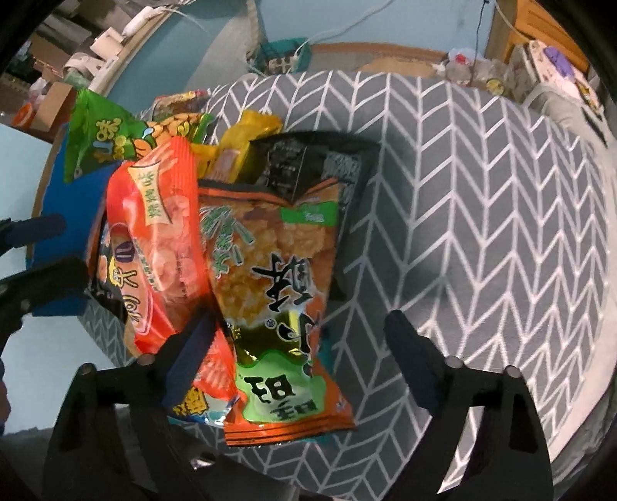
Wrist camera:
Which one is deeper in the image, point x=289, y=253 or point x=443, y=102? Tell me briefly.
Point x=443, y=102 lies farther out.
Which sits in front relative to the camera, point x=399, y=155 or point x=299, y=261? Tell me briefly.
Point x=299, y=261, by the look of it.
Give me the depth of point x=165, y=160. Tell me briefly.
About 9.0 centimeters from the camera.
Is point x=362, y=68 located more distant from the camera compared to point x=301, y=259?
yes
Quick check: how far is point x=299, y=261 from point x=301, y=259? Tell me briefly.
My estimate is 0.1 centimeters.
